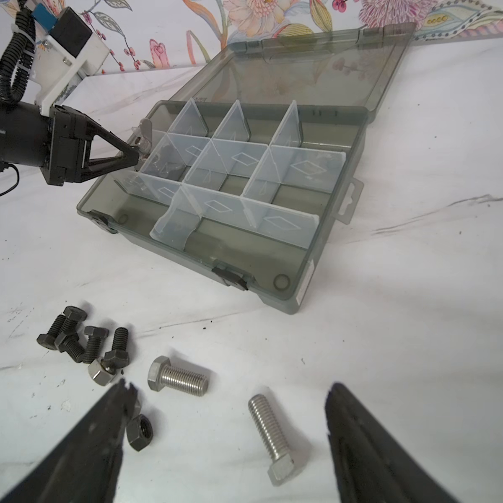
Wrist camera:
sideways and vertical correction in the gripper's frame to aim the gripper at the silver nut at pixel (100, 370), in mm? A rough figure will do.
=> 114 millimetres to the left, then 133 millimetres down.
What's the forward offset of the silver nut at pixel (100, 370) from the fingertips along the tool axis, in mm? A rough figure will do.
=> Around 121 millimetres.
